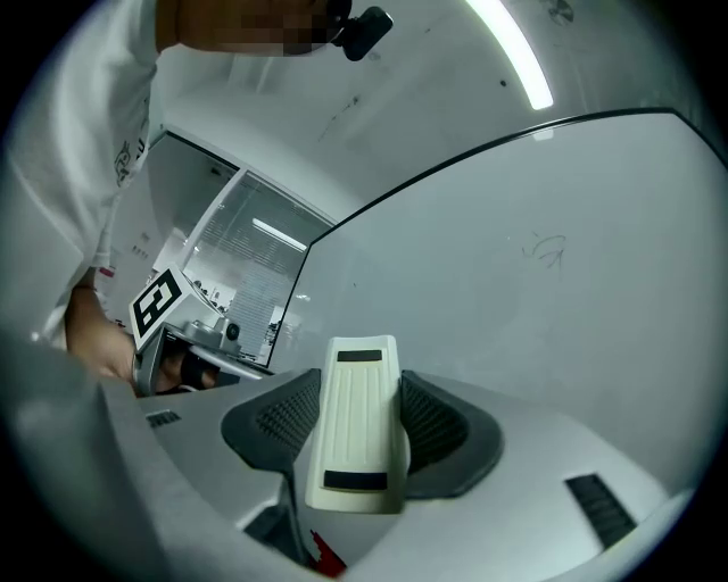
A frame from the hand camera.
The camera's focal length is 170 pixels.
lens-to-point column 355, row 273 distance: 38.1 cm
depth at the eraser at column 363, row 426: 8.1 cm
nearer the camera, point column 412, row 243 or point column 372, row 393: Point column 372, row 393
extra camera distance point column 486, row 183 compared to point column 471, row 316: 4.5 cm
which nearer point column 505, row 285 vs point column 369, row 206: Point column 505, row 285
